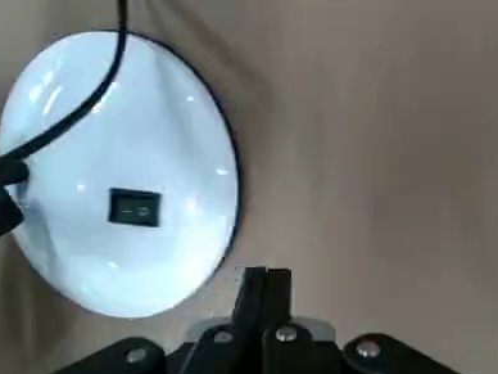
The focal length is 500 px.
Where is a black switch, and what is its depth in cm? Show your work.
Position in the image: (135, 208)
Endpoints: (133, 224), (136, 190)
Span in the image = sqrt((136 - 133)^2 + (224 - 190)^2) = 34 px
Real span: about 1.6 cm
Depth = focal length * real span / span in the image = 500 * 1.6 / 34 = 23.5 cm
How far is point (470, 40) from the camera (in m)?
0.185
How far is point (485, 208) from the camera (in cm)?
18.9
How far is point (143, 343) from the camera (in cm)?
10.7
